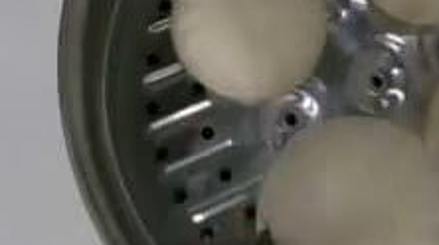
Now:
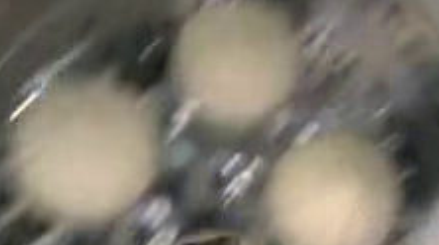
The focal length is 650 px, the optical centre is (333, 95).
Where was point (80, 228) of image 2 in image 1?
[229, 105]
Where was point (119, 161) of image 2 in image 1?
[281, 42]
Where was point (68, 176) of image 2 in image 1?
[226, 50]
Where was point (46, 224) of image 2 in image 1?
[193, 88]
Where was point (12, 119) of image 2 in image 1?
out of view
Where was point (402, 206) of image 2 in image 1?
out of view
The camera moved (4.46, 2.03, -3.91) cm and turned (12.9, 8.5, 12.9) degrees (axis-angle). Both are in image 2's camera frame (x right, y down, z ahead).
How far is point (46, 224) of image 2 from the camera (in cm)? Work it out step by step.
Same point in image 1: (193, 88)
Lens distortion: small
With the camera's turn undone = (193, 88) rotated by (-12.9, -8.5, -12.9) degrees = (102, 284)
Shift in y = 284 - 224 = 60 px
Pixels from centre = 284 - 95 = 189 px
Depth = (focal length * move down - pixels from centre * move ahead) / shift = (650 * 2.03 - 189 * (-3.91)) / 60 = (1319.5 - (-738.99)) / 60 = 2058.49 / 60 = 34.3 cm
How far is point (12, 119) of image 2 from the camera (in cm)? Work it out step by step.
Same point in image 1: out of view, so can't triangulate
Depth by eye: about 35.7 cm
